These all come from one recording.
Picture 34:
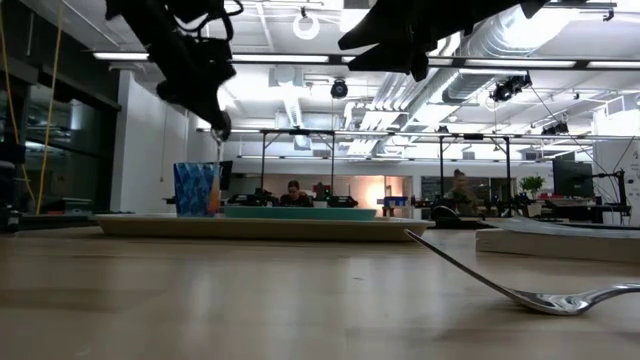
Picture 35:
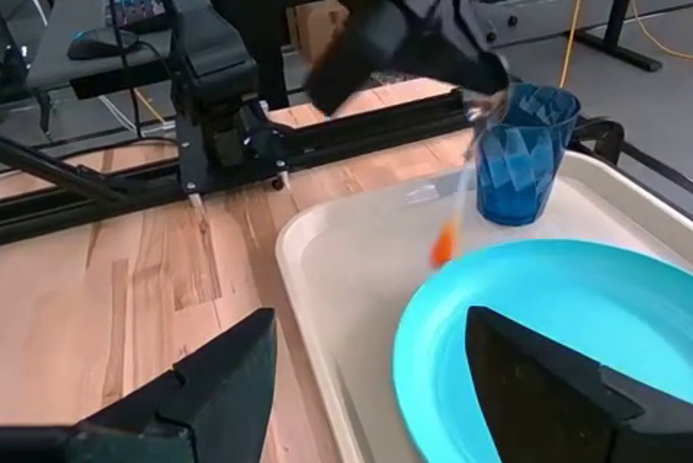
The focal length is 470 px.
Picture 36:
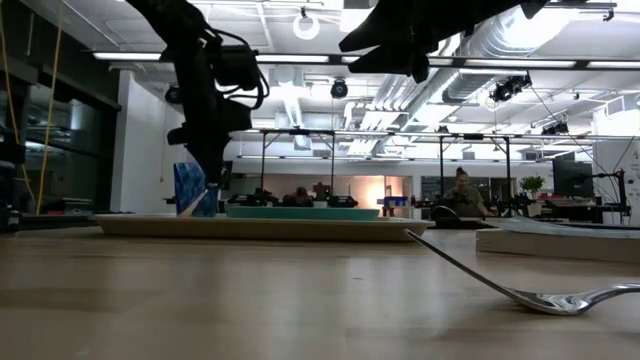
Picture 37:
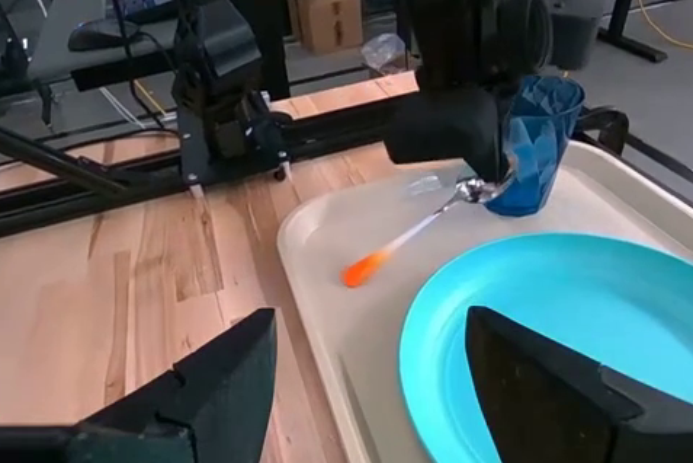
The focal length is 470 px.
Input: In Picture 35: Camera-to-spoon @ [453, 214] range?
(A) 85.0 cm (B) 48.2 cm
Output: (B) 48.2 cm
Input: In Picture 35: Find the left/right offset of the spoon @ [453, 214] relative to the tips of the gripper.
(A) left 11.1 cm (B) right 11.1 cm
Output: (B) right 11.1 cm
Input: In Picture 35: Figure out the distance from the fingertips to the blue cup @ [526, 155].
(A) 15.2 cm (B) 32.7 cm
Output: (B) 32.7 cm
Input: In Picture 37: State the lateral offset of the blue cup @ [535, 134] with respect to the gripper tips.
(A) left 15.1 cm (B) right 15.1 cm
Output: (B) right 15.1 cm
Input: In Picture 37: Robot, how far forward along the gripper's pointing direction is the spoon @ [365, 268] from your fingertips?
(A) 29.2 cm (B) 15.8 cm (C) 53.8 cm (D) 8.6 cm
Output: (A) 29.2 cm
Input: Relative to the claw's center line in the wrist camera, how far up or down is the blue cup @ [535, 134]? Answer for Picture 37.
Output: up 0.5 cm
